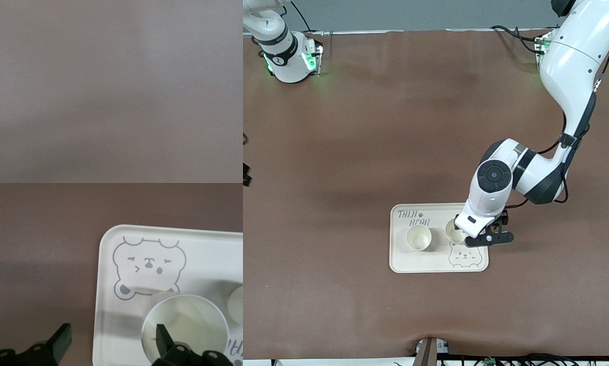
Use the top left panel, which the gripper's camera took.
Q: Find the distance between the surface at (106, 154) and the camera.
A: The photo places the surface at (106, 154) at a depth of 548 mm.
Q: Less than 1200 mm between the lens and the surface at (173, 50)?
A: Yes
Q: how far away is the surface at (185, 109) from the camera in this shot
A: In this image, the depth of the surface at (185, 109) is roughly 531 mm.
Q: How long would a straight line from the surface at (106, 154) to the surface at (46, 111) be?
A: The 3D distance between the surface at (106, 154) and the surface at (46, 111) comes to 123 mm.
